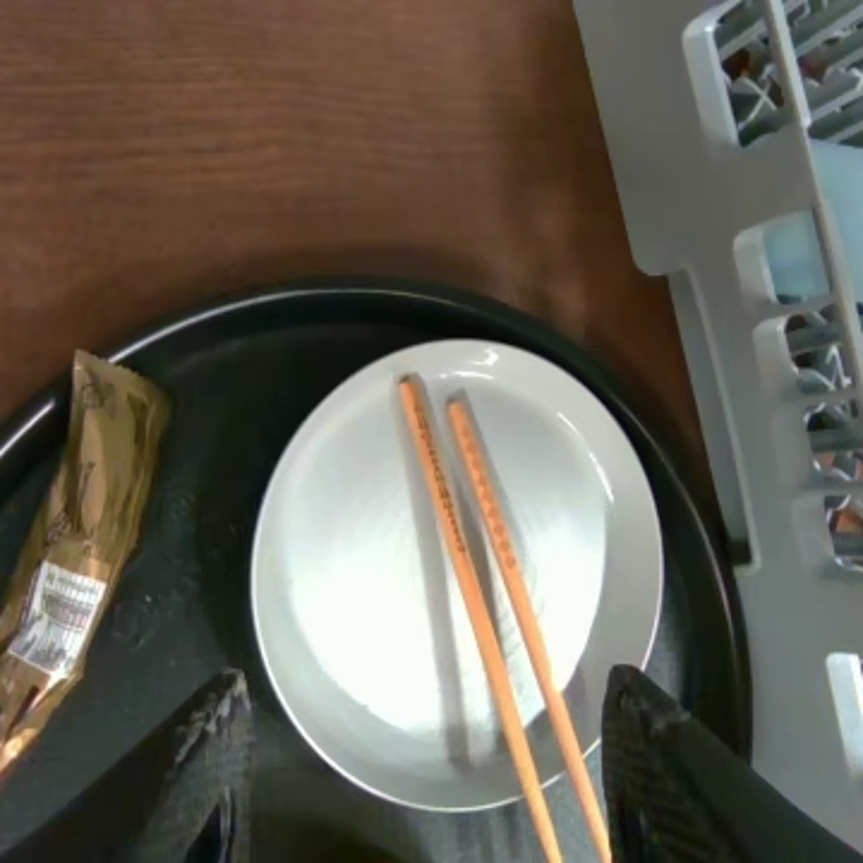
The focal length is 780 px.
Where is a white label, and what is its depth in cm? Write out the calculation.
Location: (65, 590)
Opposite edges: (39, 667), (74, 573)
Apparent size = sqrt((74 - 39)**2 + (667 - 573)**2) = 100 px
Real size ~ 2.9 cm
Distance from the camera = focal length * real size / apparent size = 780 * 2.9 / 100 = 22.6 cm
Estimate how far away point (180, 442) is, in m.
0.290
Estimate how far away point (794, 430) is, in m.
0.343
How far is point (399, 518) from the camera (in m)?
0.321
